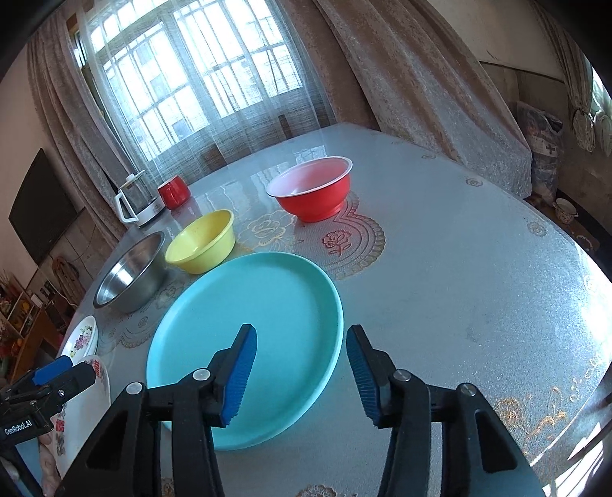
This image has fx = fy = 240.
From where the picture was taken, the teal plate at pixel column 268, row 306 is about 9 inches away.
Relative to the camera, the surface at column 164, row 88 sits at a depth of 32 inches.
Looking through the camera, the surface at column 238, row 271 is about 11 inches away.
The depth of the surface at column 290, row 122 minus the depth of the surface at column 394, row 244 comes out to 29 inches.
